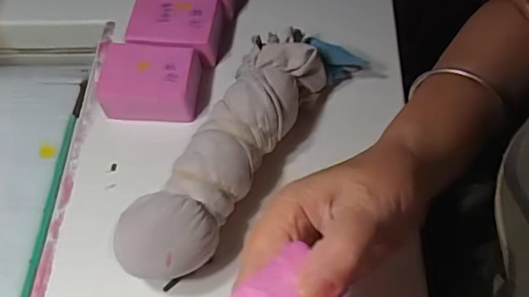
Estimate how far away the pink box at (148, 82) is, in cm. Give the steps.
Edges: (97, 82), (200, 82)
True size: about 8.2 cm
Size in the image = 200 - 97 = 103 px
Focal length: about 530 px
Distance = focal length * true size / size in the image = 530 * 8.2 / 103 = 42.2 cm
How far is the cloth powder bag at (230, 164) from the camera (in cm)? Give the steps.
Edges: (319, 39), (131, 274)
True size: about 21.4 cm
Size in the image = sqrt((319 - 131)^2 + (274 - 39)^2) = 301 px
Distance = focal length * true size / size in the image = 530 * 21.4 / 301 = 37.7 cm
